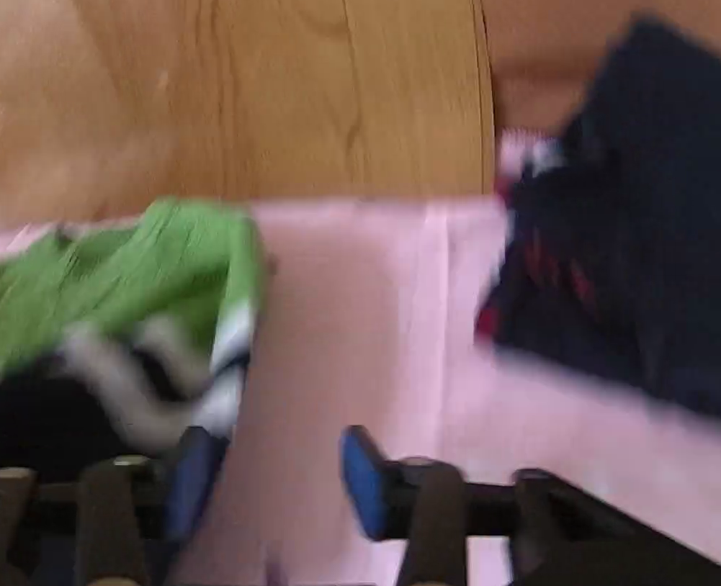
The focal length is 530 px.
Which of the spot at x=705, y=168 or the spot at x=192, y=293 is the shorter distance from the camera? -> the spot at x=705, y=168
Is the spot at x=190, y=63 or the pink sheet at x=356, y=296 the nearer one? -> the pink sheet at x=356, y=296
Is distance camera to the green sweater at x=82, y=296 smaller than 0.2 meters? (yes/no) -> no
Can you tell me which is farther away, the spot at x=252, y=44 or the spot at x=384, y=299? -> the spot at x=252, y=44
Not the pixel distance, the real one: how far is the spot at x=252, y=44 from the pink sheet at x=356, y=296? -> 0.209 meters
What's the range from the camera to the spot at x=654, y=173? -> 0.211 meters
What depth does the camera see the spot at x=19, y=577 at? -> 0.046 meters
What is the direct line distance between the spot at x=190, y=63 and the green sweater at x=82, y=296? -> 0.192 meters
